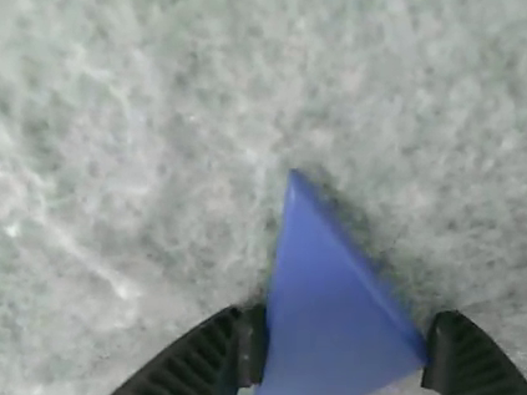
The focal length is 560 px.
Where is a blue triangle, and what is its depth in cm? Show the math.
Position in the image: (344, 339)
Edge pixels: (267, 311), (419, 334)
Size in the image = √((419 - 267)² + (334 - 311)²) = 154 px
Actual size ≈ 3.4 cm
Distance = focal length × actual size / size in the image = 560 × 3.4 / 154 = 12.4 cm
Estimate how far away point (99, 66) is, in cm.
10.6
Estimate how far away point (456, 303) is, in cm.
12.7
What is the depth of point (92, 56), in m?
0.105
